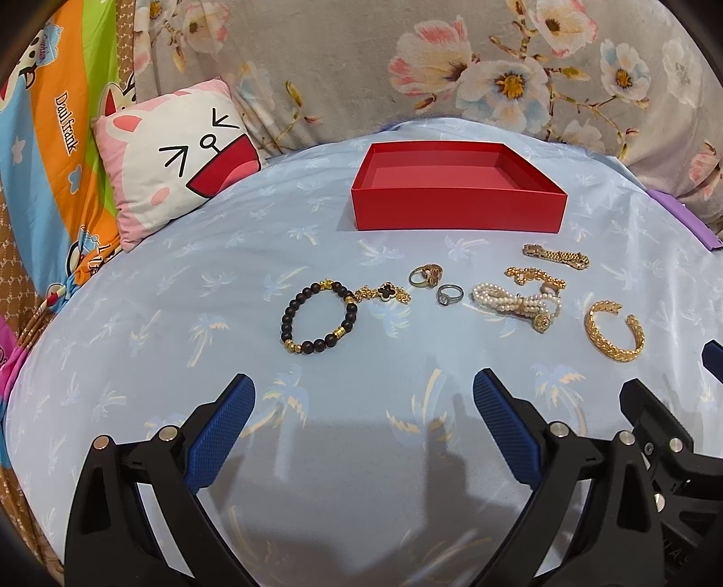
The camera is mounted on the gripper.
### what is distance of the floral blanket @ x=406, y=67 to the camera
~42.5 cm.

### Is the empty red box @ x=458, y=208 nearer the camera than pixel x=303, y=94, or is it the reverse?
The empty red box @ x=458, y=208.

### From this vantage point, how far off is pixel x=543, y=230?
~26.1 cm.

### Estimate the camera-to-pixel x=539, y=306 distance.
~16.9 cm.

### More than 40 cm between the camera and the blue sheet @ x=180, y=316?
No.

